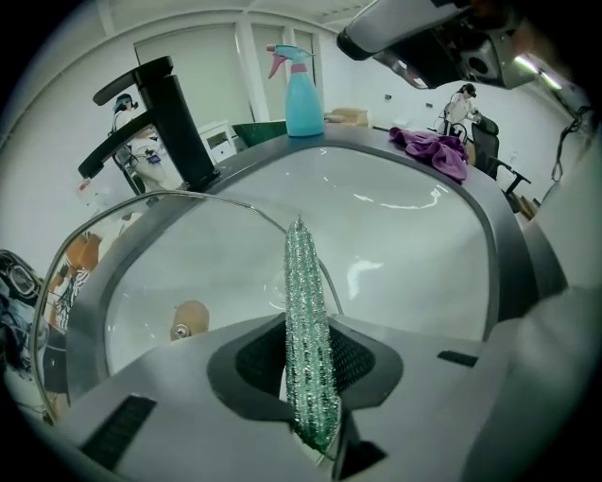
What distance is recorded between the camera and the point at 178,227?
0.145m

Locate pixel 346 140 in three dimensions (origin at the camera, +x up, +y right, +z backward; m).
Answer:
(0.186, 0.084, -0.225)

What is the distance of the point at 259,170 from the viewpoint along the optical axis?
0.655 feet

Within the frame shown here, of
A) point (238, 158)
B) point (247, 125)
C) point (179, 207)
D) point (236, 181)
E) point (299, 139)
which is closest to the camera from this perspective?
point (179, 207)

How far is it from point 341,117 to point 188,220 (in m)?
2.725

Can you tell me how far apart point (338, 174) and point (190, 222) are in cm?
23.5

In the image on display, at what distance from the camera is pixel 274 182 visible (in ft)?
0.693

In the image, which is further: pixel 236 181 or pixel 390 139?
pixel 390 139

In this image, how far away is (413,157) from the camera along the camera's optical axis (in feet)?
0.579

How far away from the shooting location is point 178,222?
0.472ft

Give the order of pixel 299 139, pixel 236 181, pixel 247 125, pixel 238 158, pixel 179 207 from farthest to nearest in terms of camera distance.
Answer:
pixel 247 125 > pixel 299 139 > pixel 238 158 > pixel 236 181 > pixel 179 207

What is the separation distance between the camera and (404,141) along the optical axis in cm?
20.6

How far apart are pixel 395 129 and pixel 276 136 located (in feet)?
7.732

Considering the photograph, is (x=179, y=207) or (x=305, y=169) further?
(x=305, y=169)

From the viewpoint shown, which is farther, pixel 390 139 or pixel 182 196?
pixel 390 139

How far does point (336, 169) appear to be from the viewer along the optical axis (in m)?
0.225

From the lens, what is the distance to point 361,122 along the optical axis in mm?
1857

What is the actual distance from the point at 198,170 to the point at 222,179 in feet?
0.119

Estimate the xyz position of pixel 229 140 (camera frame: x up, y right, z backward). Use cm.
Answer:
(143.1, -101.4, -164.4)

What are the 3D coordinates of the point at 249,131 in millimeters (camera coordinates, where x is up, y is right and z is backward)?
(1646, -778, -1763)

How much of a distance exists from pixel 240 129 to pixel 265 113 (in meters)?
0.809

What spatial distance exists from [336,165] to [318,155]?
0.039 m

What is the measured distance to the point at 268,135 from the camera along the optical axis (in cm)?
188.0
